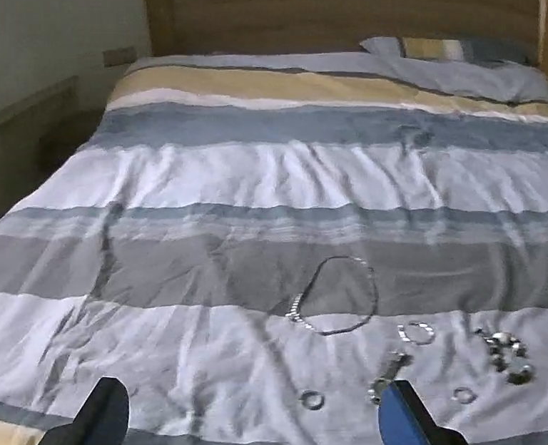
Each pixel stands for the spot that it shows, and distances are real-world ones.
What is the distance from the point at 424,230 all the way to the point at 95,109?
1.846m

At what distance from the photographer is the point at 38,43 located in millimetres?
1586

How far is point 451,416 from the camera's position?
1.159 ft

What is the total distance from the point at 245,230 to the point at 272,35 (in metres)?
1.333

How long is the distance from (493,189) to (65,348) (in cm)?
77.2

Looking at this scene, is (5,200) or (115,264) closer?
(115,264)

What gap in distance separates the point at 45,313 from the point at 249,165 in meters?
0.524

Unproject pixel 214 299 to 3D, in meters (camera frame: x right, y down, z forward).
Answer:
(-0.071, 0.092, 0.518)

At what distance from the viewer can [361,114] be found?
1211 mm

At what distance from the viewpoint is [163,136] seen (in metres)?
1.117

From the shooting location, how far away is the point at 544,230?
2.077 ft

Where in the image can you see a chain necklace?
[336, 299]

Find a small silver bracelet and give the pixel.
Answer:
[415, 331]

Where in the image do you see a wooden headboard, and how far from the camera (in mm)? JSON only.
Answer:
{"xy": [344, 6], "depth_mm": 1650}

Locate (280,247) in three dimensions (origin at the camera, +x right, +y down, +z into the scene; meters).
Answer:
(0.010, 0.035, 0.620)

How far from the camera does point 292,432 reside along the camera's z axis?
0.355 metres

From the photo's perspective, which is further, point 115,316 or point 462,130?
point 462,130

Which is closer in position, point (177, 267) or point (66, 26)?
point (177, 267)

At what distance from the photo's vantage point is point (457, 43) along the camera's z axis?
5.299ft

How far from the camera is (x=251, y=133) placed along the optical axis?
1099 mm
